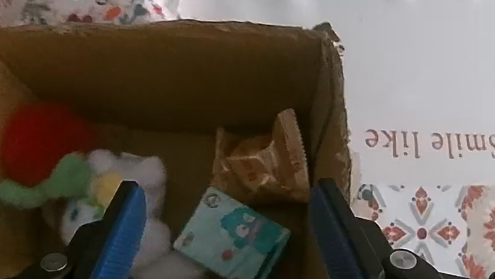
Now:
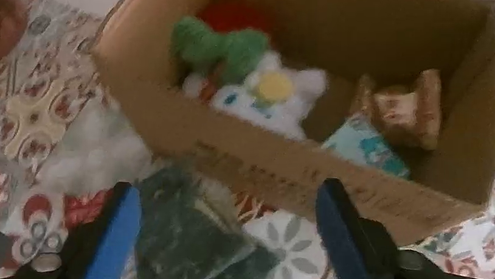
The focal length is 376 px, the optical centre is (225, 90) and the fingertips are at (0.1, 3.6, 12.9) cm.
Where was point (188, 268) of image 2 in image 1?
out of view
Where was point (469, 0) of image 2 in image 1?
[293, 36]
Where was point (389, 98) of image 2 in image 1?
[245, 159]
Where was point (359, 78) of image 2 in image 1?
[215, 133]
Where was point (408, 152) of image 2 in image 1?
[285, 208]
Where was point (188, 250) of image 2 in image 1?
out of view
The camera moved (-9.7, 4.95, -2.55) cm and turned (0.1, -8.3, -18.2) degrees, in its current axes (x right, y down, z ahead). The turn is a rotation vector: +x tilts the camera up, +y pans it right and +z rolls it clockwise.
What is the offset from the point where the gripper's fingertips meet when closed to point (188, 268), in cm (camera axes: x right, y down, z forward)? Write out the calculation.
In image 1: out of view, so can't triangulate
Depth ~ 24.7 cm
Right of the camera ~ -2.7 cm
Down from the camera ~ 12.7 cm
From the fingertips = (right, down, depth) - fingertips = (-2.7, 12.7, 24.7) - (0.1, 3.6, 12.9) = (-2.8, 9.1, 11.8) cm
If I closed now, would that point be between the fingertips? no
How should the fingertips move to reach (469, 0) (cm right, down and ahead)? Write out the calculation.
In image 1: (293, 36)
Lens distortion: too large to triangulate
Depth ~ 20.9 cm
Right of the camera ~ 16.4 cm
Down from the camera ~ -6.1 cm
From the fingertips = (right, down, depth) - fingertips = (16.4, -6.1, 20.9) - (0.1, 3.6, 12.9) = (16.3, -9.7, 8.0) cm
If I closed now, would that point be between the fingertips? no
